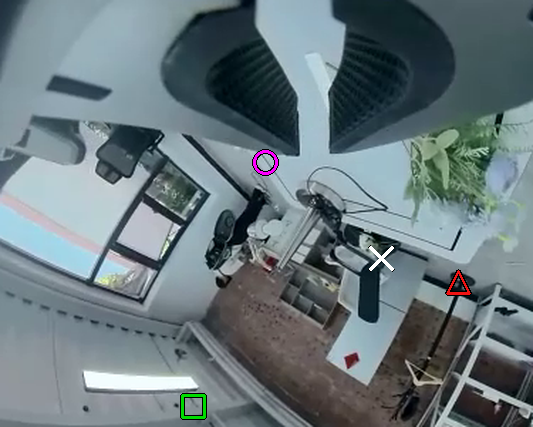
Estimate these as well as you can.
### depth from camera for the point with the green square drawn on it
1.9 m

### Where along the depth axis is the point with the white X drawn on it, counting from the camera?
1.2 m

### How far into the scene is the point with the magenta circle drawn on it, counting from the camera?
0.6 m

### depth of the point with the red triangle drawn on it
1.6 m

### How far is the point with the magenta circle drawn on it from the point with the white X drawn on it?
1.0 m

